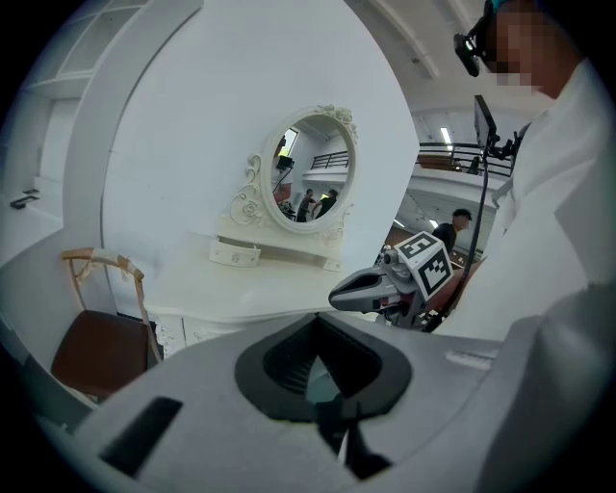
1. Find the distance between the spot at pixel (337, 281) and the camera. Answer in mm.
I'd say 787 mm.
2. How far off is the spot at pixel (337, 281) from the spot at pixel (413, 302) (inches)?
Roughly 23.5 in in a straight line.
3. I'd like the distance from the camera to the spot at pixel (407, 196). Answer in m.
The depth is 3.491 m.
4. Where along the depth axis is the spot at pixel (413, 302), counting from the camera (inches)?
7.8 in or so.
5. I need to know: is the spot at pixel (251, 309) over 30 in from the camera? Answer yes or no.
no
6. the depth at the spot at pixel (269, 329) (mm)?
The spot at pixel (269, 329) sits about 81 mm away.
